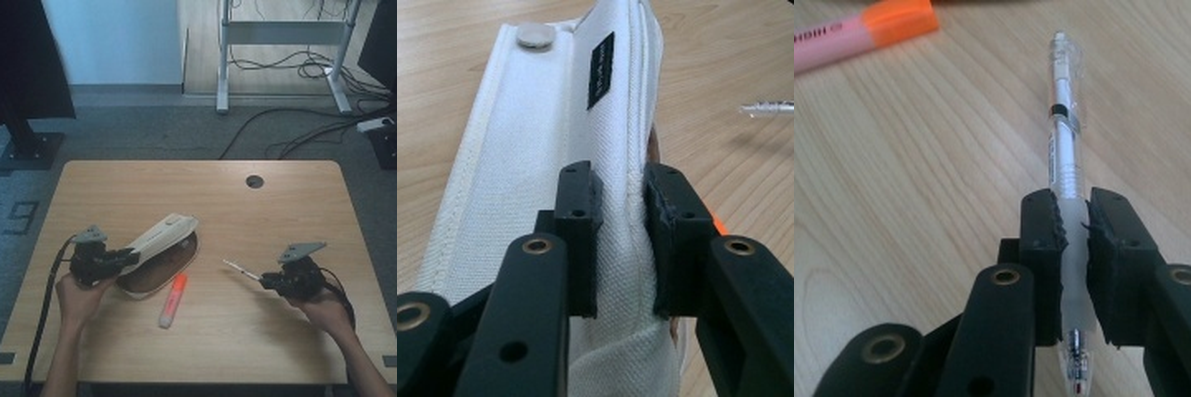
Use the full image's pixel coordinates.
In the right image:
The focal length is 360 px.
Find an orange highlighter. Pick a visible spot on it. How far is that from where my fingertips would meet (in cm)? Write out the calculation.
Where the fingertips would meet: pixel (1067, 225), depth ≈ 11.2 cm
Orange highlighter: pixel (829, 40), depth ≈ 20.4 cm
Forward = object depth − fingertip depth = 20.4 − 11.2 = 9.2 cm
Right of the fingertips ≈ -12.9 cm
Down from the fingertips ≈ -9.9 cm
Straight-line distance = √(forward² + right² + down²) = √(9.2² + (-12.9)² + (-9.9)²) = 18.7 cm
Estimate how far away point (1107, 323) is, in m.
0.079
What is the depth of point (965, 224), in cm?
15.9
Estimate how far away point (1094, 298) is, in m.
0.087
